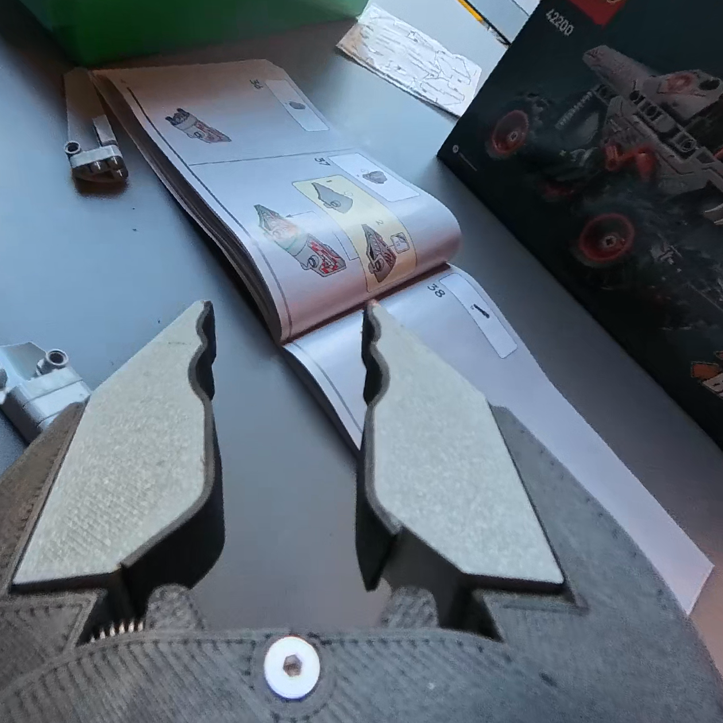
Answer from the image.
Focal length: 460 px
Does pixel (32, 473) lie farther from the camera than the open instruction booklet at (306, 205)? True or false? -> False
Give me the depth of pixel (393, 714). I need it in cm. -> 4.8 cm
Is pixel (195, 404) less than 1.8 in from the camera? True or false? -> False
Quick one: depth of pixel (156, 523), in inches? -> 2.6 in
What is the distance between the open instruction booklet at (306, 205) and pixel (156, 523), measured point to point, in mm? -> 189 mm
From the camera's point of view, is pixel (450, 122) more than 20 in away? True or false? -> False
